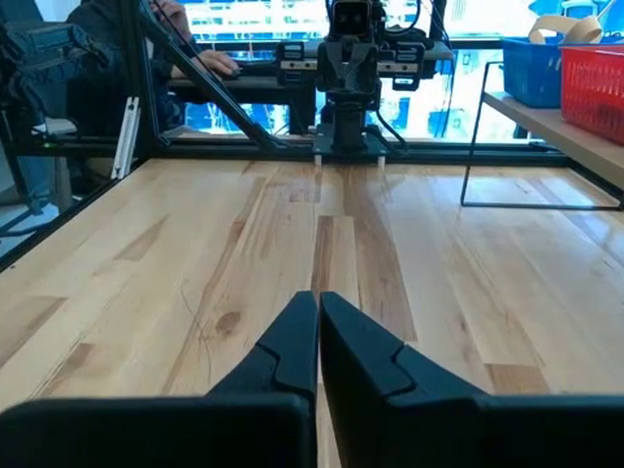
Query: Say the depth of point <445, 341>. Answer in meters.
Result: 0.321 meters
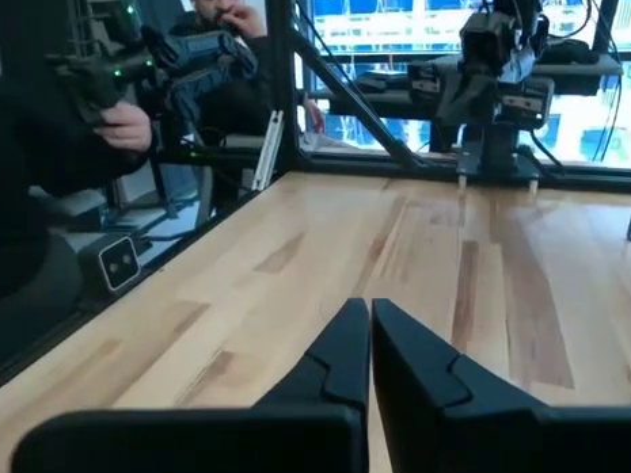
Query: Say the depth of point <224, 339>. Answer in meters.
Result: 0.352 meters
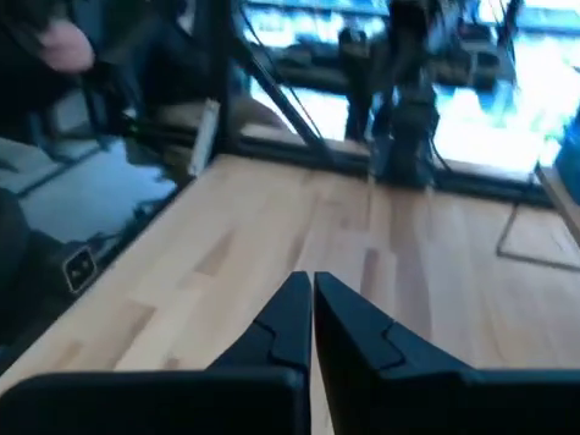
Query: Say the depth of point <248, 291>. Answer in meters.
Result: 0.479 meters
